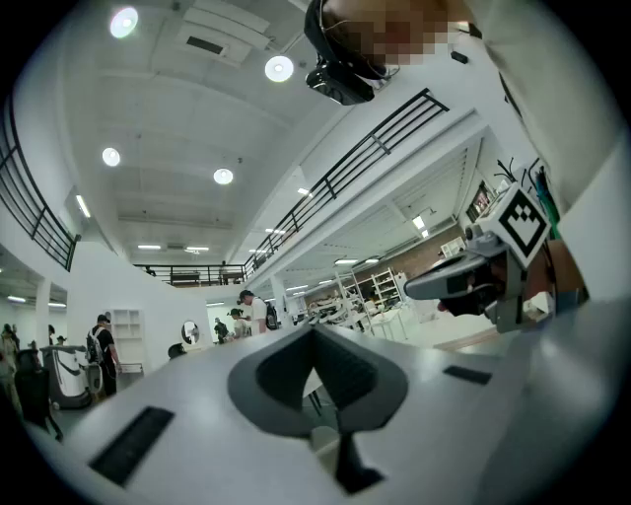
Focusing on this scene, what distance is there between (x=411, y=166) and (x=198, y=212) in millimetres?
7409

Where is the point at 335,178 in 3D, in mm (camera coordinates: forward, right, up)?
(2986, 480, 1602)

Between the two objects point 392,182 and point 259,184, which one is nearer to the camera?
point 392,182

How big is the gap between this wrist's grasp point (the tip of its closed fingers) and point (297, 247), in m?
3.386

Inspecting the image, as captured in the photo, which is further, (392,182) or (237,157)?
(237,157)

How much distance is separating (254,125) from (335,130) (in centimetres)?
229.1

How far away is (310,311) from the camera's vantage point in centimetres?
319.0

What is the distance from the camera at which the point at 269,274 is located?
4.378 m

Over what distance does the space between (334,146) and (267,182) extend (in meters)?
2.584

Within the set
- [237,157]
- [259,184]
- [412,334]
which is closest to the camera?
[412,334]

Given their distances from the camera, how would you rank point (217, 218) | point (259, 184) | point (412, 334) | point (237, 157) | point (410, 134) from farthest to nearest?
point (217, 218) → point (259, 184) → point (237, 157) → point (412, 334) → point (410, 134)

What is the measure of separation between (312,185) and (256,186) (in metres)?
2.642

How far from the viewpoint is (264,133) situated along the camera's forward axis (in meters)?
3.599

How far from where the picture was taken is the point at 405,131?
6.408 feet

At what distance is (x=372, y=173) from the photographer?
212.8 centimetres

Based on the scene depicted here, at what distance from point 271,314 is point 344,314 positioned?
155.5 cm

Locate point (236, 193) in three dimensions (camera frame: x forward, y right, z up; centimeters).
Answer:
(531.9, -309.7, 233.5)

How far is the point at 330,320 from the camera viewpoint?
9.366ft

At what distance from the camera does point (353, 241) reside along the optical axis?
4326 millimetres

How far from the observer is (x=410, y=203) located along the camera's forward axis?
10.083 ft

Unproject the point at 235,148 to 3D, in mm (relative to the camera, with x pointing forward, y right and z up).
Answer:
(3696, -2408, 3192)

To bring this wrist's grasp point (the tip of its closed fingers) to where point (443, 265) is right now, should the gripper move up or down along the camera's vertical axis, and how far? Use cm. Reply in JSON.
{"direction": "up", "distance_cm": 3.4}

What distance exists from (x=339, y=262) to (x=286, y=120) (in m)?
4.682

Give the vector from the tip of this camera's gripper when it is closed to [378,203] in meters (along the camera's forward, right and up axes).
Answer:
(2.126, 1.044, 0.842)

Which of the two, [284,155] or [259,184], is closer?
[284,155]

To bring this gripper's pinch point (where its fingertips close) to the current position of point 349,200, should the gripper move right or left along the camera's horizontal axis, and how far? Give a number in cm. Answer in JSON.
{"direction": "right", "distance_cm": 61.7}

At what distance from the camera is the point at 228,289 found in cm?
495.5
